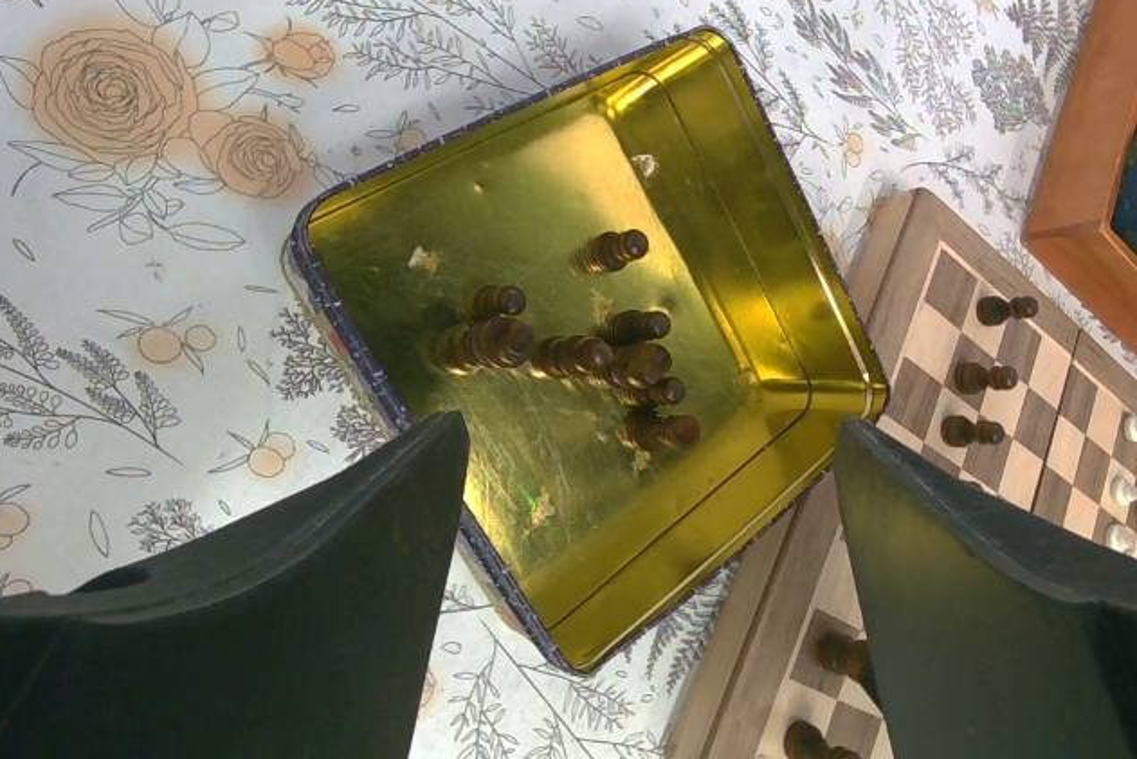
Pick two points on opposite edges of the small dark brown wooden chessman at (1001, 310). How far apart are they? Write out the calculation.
Physical span ≈ 2.8 cm
Edges: (977, 310), (1036, 310)
Span in pixels = 1036 − 977 = 59 px
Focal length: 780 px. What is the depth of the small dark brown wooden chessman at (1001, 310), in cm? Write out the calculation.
Distance from the camera = focal length × physical span ÷ span in pixels = 780 × 2.8 ÷ 59 = 37.0 cm
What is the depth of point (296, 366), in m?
0.25
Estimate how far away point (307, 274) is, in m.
0.21
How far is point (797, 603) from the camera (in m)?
0.32
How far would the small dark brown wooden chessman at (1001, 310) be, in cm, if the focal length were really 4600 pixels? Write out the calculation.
Distance from the camera = focal length × physical span ÷ span in pixels = 4600 × 2.8 ÷ 59 = 218.3 cm
